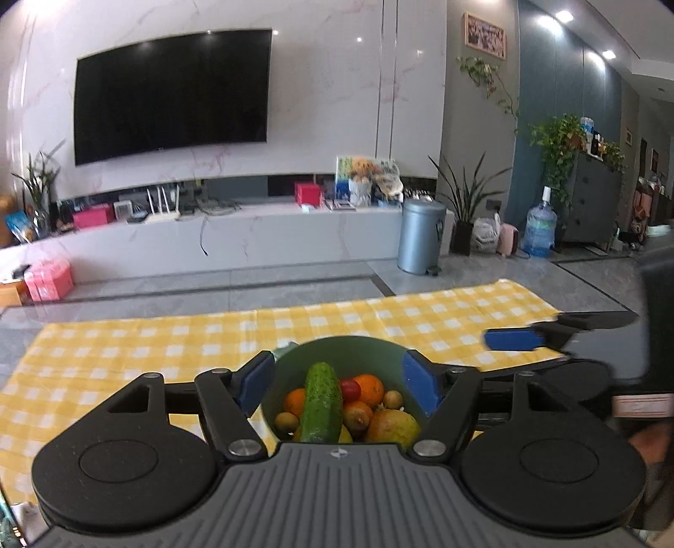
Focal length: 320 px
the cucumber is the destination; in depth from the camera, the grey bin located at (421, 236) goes closer
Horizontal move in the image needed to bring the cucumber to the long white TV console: left.
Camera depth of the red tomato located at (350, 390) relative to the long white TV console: closer.
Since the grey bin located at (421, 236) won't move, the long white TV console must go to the right in the image to meet it.
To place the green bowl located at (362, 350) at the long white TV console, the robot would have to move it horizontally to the left in the image.
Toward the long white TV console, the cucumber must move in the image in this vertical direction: up.
